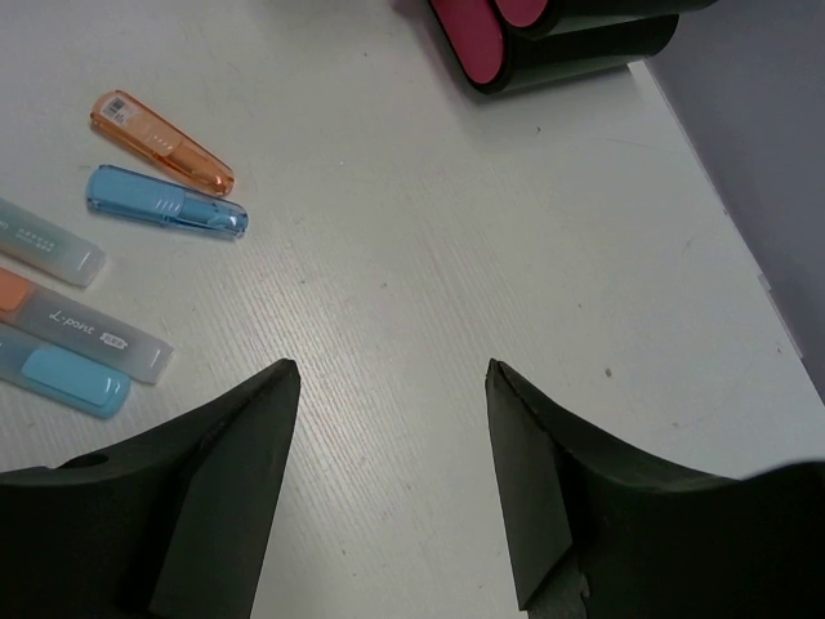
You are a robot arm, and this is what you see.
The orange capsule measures 24 mm across.
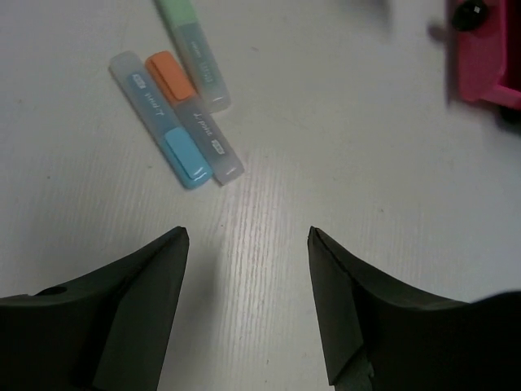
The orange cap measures 23 mm across.
